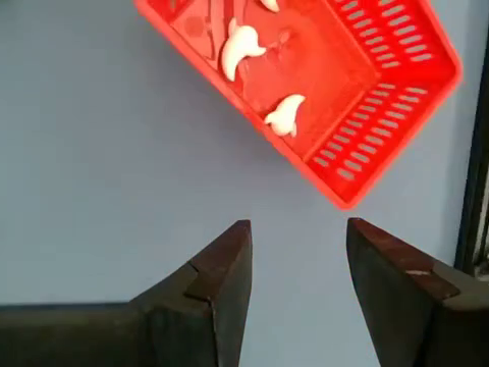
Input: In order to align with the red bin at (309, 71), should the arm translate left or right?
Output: right
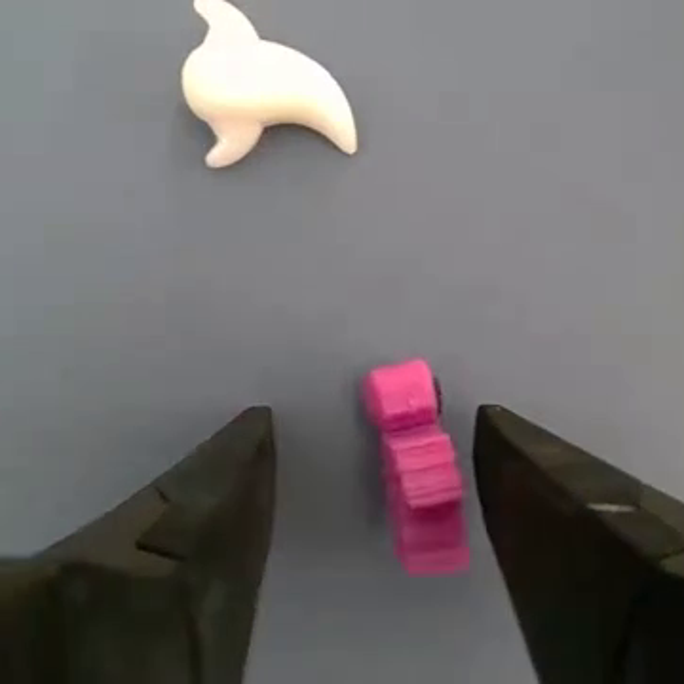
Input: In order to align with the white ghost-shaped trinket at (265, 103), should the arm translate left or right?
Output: left
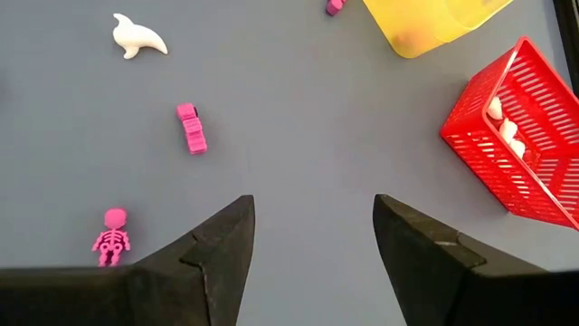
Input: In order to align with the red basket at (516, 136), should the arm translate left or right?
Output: right
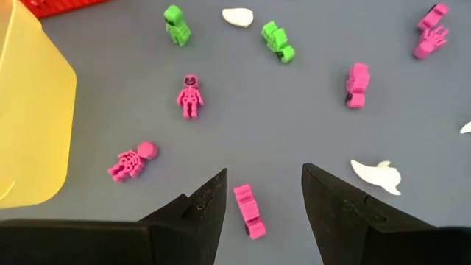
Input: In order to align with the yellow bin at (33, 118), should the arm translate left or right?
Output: left
